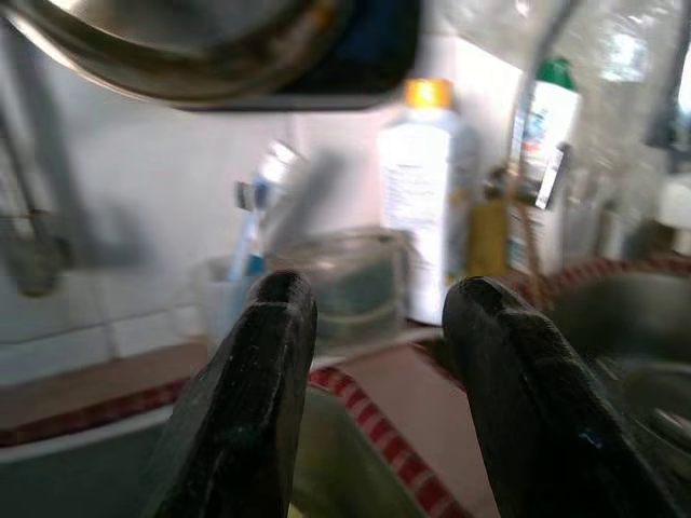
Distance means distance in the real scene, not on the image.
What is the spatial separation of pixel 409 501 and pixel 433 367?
0.410 ft

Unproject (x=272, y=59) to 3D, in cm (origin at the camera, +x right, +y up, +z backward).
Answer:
(-5.8, 14.9, -33.0)

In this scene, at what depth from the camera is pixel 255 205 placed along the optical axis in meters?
0.330

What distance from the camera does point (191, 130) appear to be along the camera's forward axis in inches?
14.51

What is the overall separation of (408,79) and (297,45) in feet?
0.398

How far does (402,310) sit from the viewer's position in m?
0.398

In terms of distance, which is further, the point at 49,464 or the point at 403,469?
the point at 49,464

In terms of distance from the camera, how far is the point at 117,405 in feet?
1.102

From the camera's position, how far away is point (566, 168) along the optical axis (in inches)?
18.77

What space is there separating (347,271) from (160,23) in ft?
0.700

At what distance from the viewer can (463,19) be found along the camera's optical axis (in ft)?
1.477

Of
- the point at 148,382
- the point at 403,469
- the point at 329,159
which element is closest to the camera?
the point at 403,469

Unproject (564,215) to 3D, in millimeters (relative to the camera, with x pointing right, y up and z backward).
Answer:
(257, 48, -519)

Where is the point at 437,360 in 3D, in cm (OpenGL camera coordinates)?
(8.5, -10.1, -41.6)

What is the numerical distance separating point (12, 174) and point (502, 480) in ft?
1.158

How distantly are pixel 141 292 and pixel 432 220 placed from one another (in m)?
0.269

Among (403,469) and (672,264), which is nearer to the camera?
(403,469)

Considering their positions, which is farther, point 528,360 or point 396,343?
point 396,343

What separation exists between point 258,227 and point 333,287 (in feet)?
0.247

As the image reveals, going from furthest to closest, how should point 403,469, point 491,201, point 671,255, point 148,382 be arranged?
point 671,255 → point 491,201 → point 148,382 → point 403,469

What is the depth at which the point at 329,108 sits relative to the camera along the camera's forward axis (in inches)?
16.27

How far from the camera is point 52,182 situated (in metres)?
0.334

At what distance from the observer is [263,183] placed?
1.091ft
